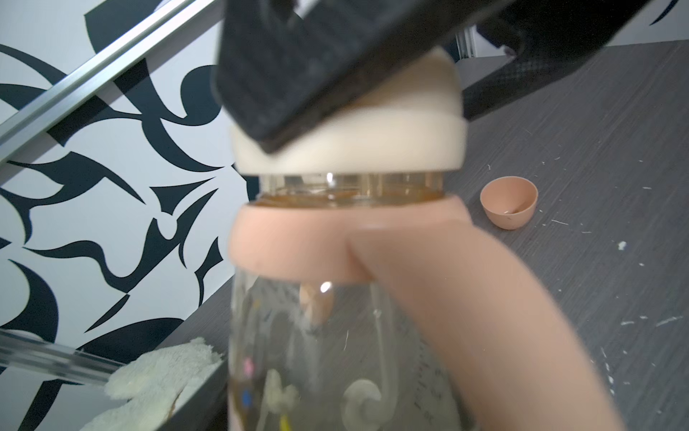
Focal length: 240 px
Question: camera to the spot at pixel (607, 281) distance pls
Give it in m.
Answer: 0.247 metres

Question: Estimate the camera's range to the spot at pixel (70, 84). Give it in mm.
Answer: 358 millimetres

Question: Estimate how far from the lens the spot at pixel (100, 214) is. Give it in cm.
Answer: 44.3 centimetres

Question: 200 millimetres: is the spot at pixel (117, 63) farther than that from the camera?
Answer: yep

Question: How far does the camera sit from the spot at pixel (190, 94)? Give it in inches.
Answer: 17.8 inches

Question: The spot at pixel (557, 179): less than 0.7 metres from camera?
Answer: yep

